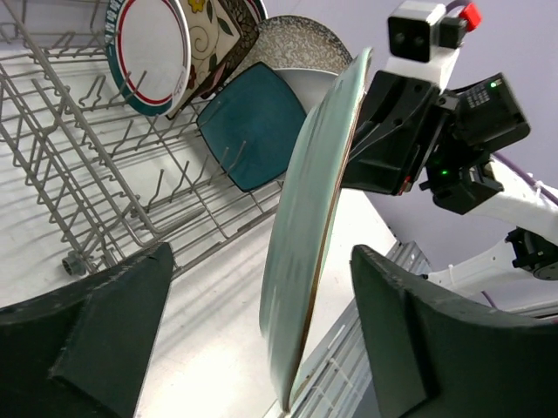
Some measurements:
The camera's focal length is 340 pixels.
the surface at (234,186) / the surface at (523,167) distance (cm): 68
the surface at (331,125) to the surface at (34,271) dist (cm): 46
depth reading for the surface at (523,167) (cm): 80
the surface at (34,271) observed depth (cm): 43
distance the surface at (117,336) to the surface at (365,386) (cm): 70
